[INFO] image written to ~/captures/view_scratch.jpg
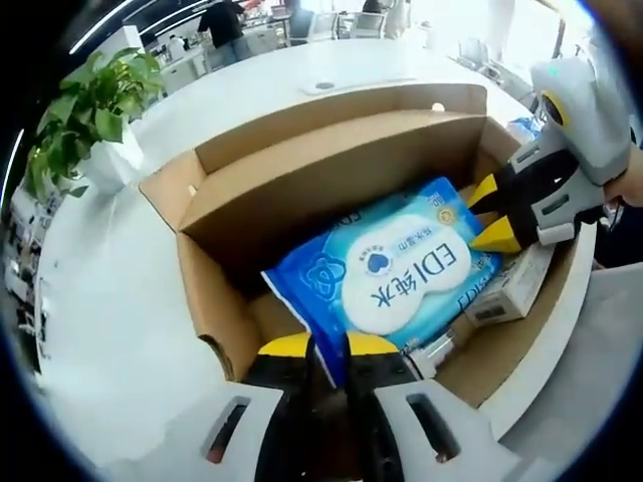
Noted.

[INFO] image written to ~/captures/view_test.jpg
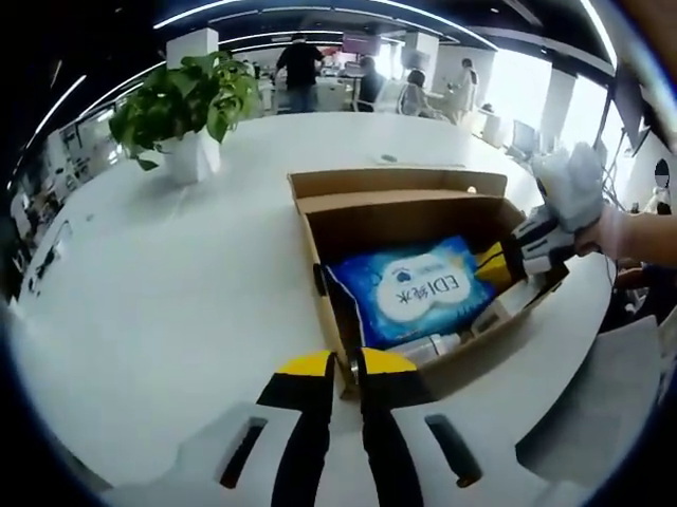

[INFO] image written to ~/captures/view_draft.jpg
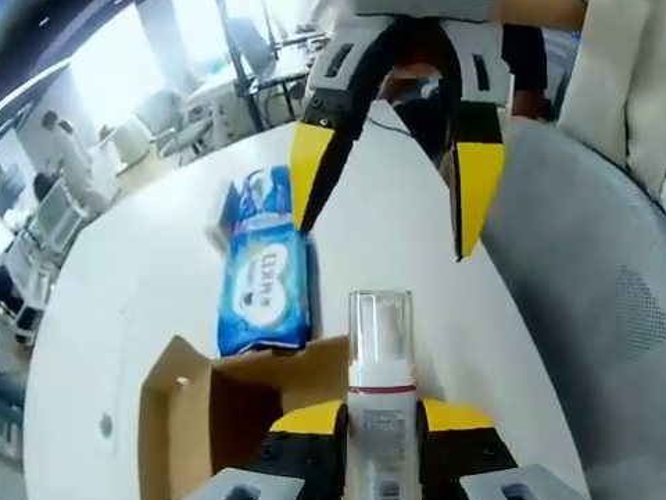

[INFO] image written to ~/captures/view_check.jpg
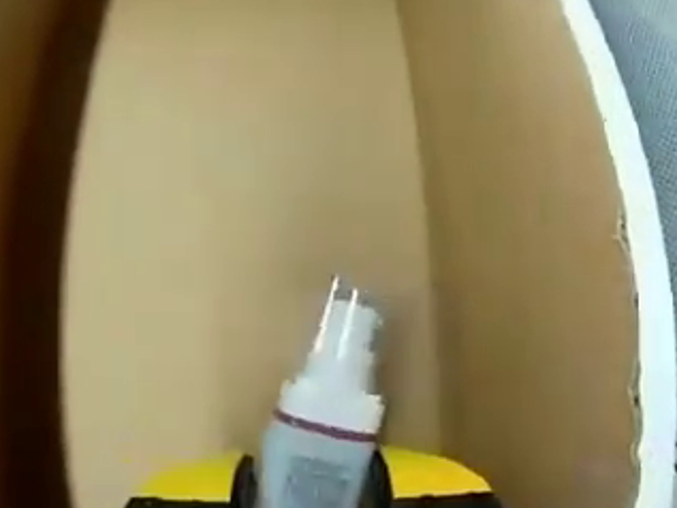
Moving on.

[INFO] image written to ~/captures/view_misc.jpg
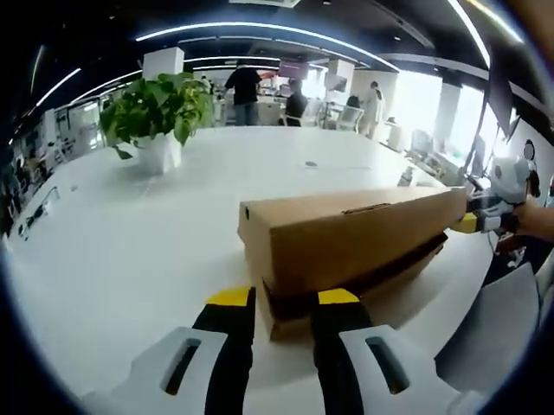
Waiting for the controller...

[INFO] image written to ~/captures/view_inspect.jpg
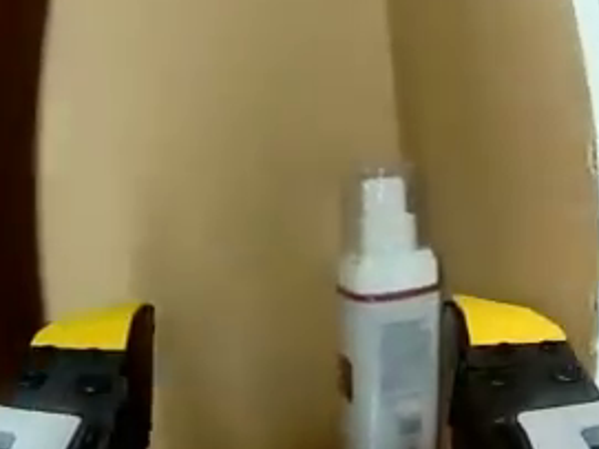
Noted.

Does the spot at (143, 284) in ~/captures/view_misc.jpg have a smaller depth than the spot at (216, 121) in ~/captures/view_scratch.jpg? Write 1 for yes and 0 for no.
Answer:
1
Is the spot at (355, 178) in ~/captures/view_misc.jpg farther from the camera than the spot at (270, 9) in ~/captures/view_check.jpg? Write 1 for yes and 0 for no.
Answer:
1
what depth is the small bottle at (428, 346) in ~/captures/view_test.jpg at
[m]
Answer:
0.178 m
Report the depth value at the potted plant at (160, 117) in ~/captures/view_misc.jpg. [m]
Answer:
0.333 m
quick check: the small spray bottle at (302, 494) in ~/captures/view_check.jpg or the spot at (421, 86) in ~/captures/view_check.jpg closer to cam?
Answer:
the small spray bottle at (302, 494) in ~/captures/view_check.jpg
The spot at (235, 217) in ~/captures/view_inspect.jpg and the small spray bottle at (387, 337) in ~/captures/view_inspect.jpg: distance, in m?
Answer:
0.060 m
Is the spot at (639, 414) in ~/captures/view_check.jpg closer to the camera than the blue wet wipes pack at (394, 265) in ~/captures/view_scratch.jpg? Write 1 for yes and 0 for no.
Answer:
1
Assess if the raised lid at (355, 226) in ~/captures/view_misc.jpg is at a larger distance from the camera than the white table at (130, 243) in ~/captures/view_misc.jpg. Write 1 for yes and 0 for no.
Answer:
0
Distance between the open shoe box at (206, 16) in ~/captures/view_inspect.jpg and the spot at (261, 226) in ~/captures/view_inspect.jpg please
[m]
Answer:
0.073 m
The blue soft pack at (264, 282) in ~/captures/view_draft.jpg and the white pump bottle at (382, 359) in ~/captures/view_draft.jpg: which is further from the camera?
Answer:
the blue soft pack
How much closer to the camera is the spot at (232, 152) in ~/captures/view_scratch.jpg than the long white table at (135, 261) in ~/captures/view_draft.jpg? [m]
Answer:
0.308 m
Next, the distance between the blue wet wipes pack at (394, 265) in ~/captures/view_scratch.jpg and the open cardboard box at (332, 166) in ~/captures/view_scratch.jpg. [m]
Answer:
0.080 m
